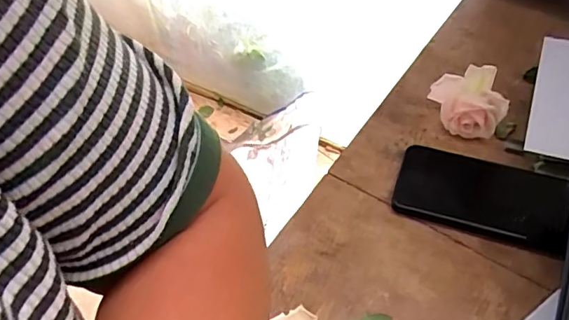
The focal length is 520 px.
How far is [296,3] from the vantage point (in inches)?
51.59

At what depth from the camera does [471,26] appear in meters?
0.579

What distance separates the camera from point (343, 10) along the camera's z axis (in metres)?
1.259

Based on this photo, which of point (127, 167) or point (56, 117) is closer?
point (56, 117)

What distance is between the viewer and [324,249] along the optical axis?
439 mm

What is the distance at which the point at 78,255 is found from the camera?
22.1cm

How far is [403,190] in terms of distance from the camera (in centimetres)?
46.3

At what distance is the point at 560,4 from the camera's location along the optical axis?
22.34 inches

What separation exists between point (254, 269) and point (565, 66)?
1.501 feet

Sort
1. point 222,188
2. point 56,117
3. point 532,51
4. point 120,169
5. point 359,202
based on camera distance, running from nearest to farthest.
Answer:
point 56,117 < point 120,169 < point 222,188 < point 359,202 < point 532,51

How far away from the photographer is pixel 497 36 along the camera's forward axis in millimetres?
575

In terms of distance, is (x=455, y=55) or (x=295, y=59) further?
(x=295, y=59)

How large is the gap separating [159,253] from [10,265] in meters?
0.067

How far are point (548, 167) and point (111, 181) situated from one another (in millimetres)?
396

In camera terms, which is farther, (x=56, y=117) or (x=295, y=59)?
(x=295, y=59)

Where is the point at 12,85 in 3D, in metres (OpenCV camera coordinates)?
(-0.087, -0.024, 0.175)

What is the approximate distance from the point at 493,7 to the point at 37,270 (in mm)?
555

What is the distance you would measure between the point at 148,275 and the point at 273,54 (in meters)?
1.334

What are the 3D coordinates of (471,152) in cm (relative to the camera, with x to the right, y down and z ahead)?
(17.9, -0.7, 48.5)

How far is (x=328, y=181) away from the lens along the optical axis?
1.584ft

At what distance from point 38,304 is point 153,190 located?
0.061 meters

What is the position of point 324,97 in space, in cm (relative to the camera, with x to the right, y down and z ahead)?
(11.7, -18.1, 152.0)

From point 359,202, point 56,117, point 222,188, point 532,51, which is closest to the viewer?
point 56,117
